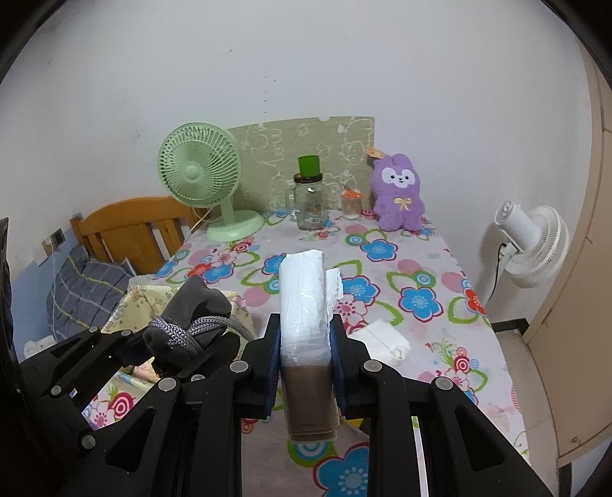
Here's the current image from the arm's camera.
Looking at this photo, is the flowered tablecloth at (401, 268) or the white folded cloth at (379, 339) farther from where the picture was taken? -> The flowered tablecloth.
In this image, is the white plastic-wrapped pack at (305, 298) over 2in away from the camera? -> Yes.
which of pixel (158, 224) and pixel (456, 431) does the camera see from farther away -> Pixel (158, 224).
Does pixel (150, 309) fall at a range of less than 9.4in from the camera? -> No.
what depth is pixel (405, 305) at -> About 14.2in.
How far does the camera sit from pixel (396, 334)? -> About 11.2in.
